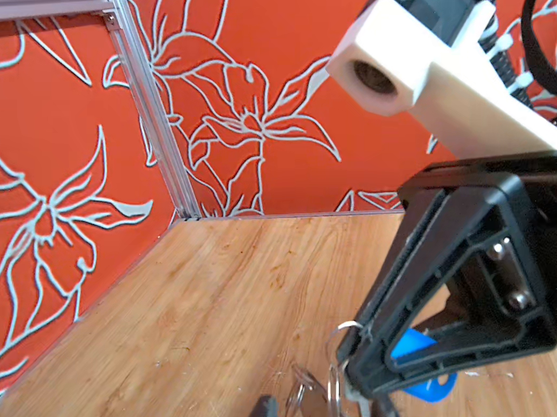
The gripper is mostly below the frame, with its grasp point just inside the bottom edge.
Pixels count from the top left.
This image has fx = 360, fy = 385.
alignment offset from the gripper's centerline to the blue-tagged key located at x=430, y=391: right by 4.5 cm, down by 3.9 cm
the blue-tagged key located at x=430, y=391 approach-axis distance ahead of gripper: 3.6 cm
